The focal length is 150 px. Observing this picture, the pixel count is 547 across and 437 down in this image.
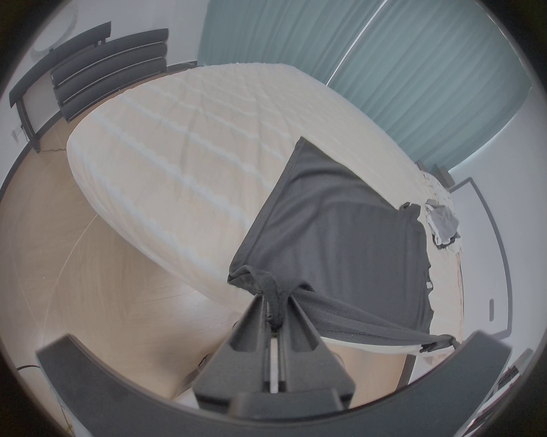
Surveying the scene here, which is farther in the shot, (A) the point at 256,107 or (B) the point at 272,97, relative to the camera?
(B) the point at 272,97

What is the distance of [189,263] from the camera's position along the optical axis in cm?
16.5

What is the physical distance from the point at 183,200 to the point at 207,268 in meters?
0.091

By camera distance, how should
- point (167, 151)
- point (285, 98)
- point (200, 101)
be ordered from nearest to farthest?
point (167, 151)
point (200, 101)
point (285, 98)

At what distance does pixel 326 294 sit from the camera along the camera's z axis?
7.55 inches

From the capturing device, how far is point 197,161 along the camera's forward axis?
20.1 cm

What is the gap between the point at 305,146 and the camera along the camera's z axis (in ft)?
0.987

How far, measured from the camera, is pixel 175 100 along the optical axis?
238 mm

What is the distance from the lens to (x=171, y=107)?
22.6cm

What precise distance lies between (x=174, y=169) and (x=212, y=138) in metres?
0.095

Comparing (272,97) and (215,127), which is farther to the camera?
(272,97)

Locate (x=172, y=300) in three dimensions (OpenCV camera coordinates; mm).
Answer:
(-363, 296, 428)

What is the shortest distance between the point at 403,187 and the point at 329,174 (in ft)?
1.688

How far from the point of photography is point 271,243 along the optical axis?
0.195m

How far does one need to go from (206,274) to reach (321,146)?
14.97 inches

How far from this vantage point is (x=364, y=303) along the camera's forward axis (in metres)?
0.198

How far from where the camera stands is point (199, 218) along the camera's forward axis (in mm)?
172

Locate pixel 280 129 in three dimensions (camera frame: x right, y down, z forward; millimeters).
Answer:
(18, -210, 315)

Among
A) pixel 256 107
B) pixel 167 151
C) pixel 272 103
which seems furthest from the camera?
pixel 272 103

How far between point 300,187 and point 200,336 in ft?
1.919

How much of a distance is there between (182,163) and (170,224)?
0.094 m

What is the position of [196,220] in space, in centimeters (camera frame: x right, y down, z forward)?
(-9.4, 0.1, 17.0)

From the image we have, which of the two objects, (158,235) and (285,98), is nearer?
(158,235)
